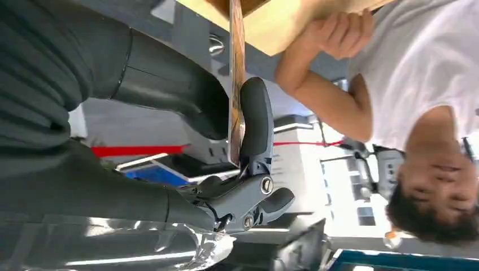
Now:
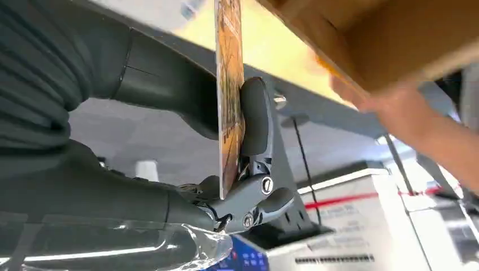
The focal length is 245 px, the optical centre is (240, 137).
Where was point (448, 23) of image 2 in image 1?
out of view
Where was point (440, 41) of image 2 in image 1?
out of view
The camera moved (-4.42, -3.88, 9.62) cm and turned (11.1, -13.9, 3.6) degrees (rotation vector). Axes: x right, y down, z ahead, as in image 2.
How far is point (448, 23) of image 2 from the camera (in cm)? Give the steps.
Match in image 1: out of view, so can't triangulate
Depth by eye ≈ 13.3 cm
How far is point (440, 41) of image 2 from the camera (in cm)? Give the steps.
Match in image 1: out of view, so can't triangulate
Depth by eye ≈ 13.5 cm
